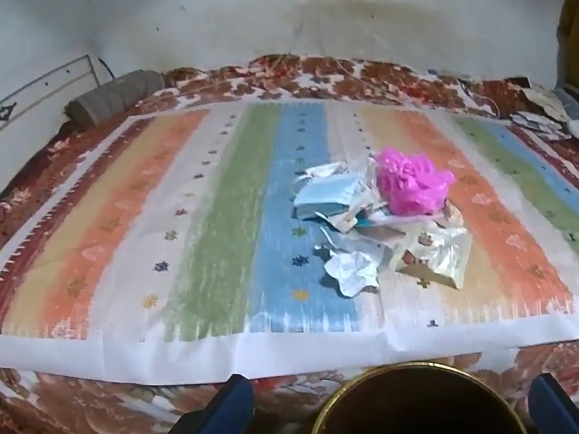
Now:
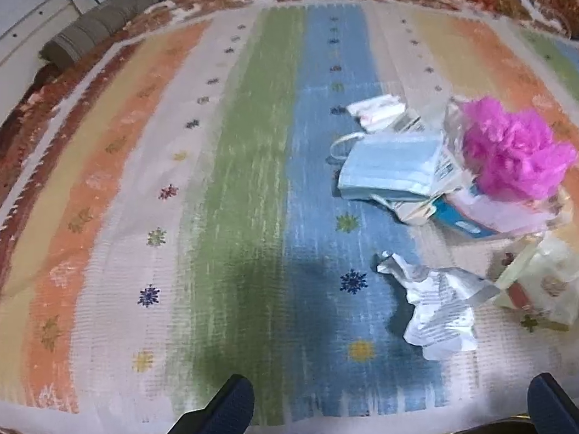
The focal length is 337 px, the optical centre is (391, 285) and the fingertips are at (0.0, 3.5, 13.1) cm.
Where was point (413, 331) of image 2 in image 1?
[335, 276]
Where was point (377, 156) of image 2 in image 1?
[317, 187]
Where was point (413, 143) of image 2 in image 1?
[341, 179]
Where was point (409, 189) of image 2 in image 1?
[336, 201]
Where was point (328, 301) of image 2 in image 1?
[283, 270]
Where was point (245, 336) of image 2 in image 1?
[226, 284]
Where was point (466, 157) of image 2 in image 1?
[379, 190]
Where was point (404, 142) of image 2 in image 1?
[336, 179]
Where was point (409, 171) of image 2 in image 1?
[336, 192]
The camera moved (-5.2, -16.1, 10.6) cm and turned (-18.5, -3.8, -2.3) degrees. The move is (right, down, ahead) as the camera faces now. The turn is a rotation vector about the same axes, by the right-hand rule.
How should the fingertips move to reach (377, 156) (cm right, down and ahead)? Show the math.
In image 1: (317, 187)
Lens distortion: small
Without the rotation = (317, 187) rotated by (18.5, 3.8, 2.3) degrees = (337, 51)
Disparity in y = 51 - 156 = -105 px
Pixels from centre = 51 - 285 = -234 px
Depth = (focal length * move down - pixels from centre * move ahead) / disparity = (337 * (-16.1) - (-234) * 10.6) / (-105) = (-5425.7 - (-2480.4)) / (-105) = -2945.3 / (-105) = 28.1 cm
Right of the camera ~ -1.2 cm
Down from the camera ~ -11.4 cm
Offset = (right, down, depth) - fingertips = (-1.2, -11.4, 28.1) - (0.0, 3.5, 13.1) = (-1.2, -14.9, 15.0) cm
Would closing now pinch that exact spot? no
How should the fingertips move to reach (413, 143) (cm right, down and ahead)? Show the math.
In image 1: (341, 179)
Lens distortion: small
Without the rotation = (341, 179) rotated by (18.5, 3.8, 2.3) degrees = (364, 40)
Disparity in y = 40 - 143 = -103 px
Pixels from centre = 40 - 285 = -245 px
Depth = (focal length * move down - pixels from centre * move ahead) / disparity = (337 * (-16.1) - (-245) * 10.6) / (-103) = (-5425.7 - (-2597)) / (-103) = -2828.7 / (-103) = 27.5 cm
Right of the camera ~ 1.9 cm
Down from the camera ~ -12.4 cm
Offset = (right, down, depth) - fingertips = (1.9, -12.4, 27.5) - (0.0, 3.5, 13.1) = (1.9, -15.9, 14.4) cm
Would closing now pinch that exact spot? no
